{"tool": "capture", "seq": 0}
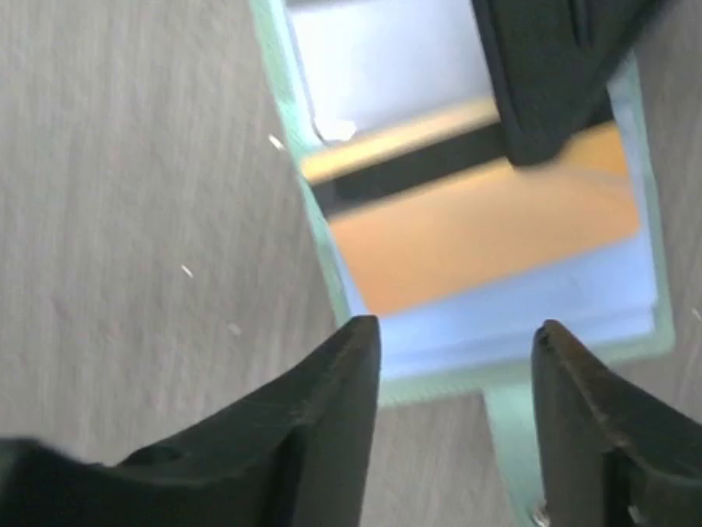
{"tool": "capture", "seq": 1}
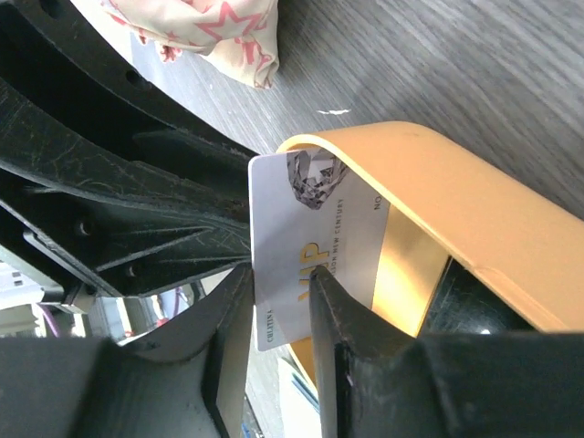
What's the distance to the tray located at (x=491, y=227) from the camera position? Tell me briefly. Estimated at 8.1 cm.
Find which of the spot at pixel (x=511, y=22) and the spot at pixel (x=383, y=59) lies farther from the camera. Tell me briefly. The spot at pixel (x=383, y=59), it's more distant.
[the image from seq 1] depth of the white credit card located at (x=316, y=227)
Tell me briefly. The white credit card located at (x=316, y=227) sits about 13.0 cm away.
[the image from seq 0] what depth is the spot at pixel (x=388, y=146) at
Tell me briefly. I'd estimate 18.5 cm.
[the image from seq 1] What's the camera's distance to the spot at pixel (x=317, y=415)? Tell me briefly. About 24.7 cm from the camera.
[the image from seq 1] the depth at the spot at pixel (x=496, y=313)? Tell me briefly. Around 10.8 cm.
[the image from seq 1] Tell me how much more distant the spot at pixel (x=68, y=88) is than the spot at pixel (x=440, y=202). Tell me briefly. Depth difference is 4.6 cm.
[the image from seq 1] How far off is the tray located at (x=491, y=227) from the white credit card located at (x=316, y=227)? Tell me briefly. approx 5.9 cm
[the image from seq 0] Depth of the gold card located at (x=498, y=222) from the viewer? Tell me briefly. Roughly 19.0 cm.
